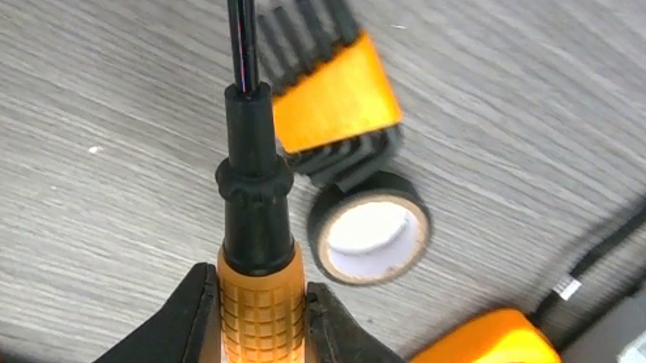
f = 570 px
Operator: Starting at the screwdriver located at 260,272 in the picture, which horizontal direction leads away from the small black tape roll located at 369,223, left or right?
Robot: Left
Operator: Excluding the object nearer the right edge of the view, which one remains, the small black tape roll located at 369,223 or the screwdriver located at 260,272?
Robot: The screwdriver
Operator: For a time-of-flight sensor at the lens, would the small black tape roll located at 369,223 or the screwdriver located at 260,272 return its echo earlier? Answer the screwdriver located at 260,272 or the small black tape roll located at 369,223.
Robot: The screwdriver
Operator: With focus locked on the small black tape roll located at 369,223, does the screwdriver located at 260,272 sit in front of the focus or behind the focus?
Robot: In front of the focus
